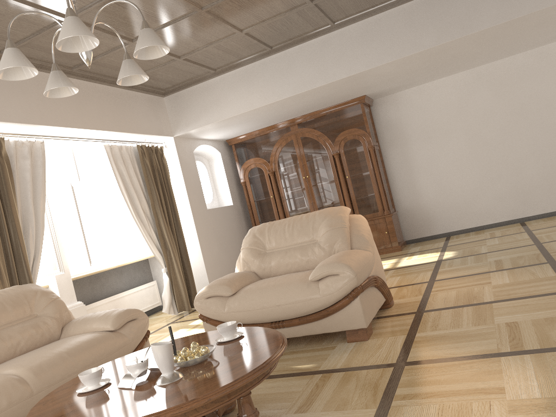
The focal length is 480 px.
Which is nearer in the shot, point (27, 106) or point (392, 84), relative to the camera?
point (27, 106)

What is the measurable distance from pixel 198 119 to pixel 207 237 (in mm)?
1624

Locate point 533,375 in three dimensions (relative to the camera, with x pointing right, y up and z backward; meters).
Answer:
(1.12, -0.73, -2.11)

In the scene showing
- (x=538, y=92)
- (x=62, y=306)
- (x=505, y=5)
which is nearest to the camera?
(x=62, y=306)

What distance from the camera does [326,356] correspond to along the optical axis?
3059 mm

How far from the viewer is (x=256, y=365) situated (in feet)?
6.29

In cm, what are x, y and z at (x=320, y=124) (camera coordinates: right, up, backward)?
(63, 127, -726)

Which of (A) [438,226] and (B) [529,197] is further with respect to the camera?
(A) [438,226]

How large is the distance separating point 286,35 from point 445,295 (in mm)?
3376

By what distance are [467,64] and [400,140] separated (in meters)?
1.41

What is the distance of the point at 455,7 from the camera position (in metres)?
5.10

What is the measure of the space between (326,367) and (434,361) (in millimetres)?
639

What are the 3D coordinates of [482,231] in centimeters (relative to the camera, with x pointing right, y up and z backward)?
(294, -32, -692)

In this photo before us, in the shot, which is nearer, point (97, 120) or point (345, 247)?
point (345, 247)

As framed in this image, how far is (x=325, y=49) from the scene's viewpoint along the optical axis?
5664mm

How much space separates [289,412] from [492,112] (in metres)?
5.91

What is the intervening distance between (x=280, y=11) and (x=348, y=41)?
3.56 feet

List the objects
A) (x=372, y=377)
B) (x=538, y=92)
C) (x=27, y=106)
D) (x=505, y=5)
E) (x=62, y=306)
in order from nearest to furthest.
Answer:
(x=372, y=377) < (x=62, y=306) < (x=27, y=106) < (x=505, y=5) < (x=538, y=92)

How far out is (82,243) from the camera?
5183 mm

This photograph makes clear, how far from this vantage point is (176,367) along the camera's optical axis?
2172mm

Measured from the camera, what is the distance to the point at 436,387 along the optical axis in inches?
87.6

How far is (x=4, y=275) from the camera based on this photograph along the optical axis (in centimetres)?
395

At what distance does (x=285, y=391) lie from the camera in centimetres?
263
